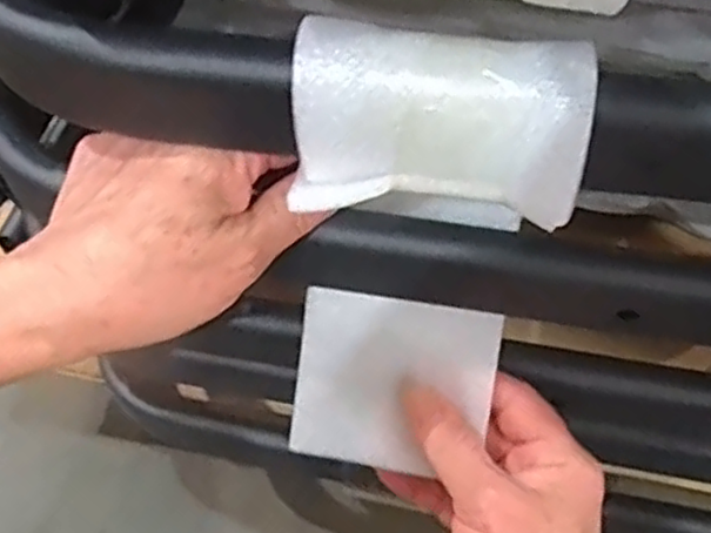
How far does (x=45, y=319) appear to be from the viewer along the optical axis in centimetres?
24.4

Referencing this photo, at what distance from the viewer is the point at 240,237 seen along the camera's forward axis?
10.32 inches

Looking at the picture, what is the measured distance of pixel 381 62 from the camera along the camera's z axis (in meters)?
0.218

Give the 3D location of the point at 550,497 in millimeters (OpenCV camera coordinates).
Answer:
(72, 85, 307)

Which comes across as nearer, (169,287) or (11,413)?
(169,287)

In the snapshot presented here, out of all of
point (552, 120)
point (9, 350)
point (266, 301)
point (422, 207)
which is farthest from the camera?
point (266, 301)

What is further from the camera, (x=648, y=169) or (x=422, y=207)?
(x=422, y=207)

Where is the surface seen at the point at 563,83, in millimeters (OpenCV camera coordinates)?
(54, -47, 210)

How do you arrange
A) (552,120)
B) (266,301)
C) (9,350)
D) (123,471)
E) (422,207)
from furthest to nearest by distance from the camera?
(123,471) > (266,301) > (422,207) > (9,350) > (552,120)

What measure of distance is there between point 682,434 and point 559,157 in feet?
0.720

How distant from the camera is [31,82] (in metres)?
0.265

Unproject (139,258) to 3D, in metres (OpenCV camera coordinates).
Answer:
(-0.063, -0.002, 0.247)

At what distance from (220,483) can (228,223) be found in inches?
17.46

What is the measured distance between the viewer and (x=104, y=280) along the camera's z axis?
24.6cm

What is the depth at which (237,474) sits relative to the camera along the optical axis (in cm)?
66.4

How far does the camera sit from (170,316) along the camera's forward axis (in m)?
0.260

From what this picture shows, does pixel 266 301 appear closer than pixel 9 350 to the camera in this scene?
No

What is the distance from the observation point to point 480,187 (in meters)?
0.232

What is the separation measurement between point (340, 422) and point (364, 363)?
2.7 centimetres

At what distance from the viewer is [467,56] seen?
217 mm

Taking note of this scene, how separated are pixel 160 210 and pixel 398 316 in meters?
0.121

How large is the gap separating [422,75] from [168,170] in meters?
0.087

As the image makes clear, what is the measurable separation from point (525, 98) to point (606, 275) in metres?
0.100
